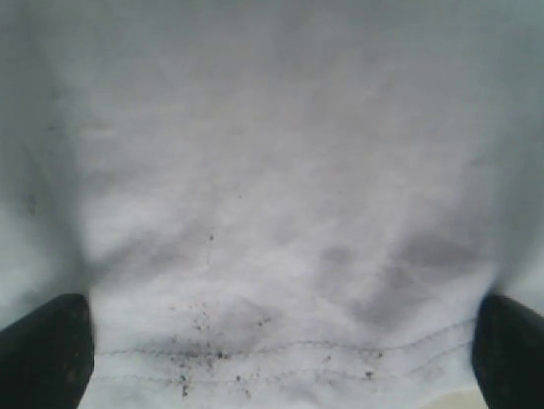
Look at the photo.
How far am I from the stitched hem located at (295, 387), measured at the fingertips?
1.4 cm.
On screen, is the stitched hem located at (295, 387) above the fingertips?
No.
